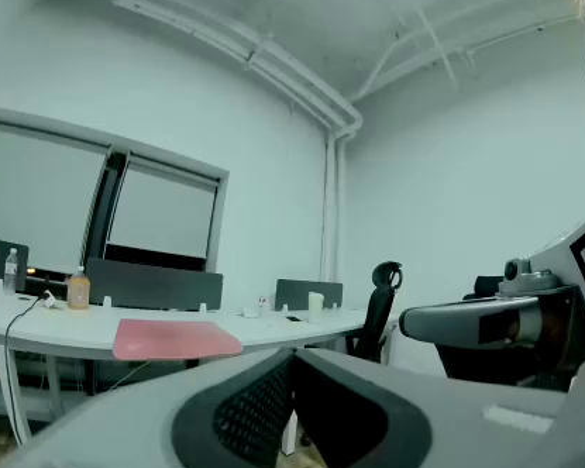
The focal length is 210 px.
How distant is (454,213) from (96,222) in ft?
8.644

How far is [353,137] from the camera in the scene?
243.4cm

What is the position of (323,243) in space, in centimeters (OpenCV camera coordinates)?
(31.3, 9.1, 212.6)

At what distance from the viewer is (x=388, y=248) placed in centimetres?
191.0

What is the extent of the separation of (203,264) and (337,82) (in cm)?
269.3

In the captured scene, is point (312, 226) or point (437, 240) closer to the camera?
point (437, 240)

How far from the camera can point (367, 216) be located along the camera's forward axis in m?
2.147

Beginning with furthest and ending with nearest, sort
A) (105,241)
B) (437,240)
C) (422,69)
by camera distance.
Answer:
1. (422,69)
2. (437,240)
3. (105,241)

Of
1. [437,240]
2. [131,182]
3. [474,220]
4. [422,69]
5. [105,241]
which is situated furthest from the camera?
[422,69]

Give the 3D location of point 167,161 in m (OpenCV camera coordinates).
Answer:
(-0.899, -0.533, 1.367)

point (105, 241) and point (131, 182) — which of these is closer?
point (105, 241)

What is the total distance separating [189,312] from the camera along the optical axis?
1.148 m

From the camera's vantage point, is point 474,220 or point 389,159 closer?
point 474,220

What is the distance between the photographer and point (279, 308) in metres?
1.553

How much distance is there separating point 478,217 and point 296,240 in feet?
5.013

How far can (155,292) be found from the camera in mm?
1042

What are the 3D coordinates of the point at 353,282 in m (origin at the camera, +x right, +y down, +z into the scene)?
(0.619, 0.493, 2.089)

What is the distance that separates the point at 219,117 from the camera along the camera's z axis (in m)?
1.540

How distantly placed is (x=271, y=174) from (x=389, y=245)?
1267mm

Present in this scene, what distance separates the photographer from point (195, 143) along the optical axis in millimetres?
1384

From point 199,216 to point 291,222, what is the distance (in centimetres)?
77.7

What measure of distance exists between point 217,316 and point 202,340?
0.479 metres

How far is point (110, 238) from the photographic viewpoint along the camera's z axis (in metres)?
1.111
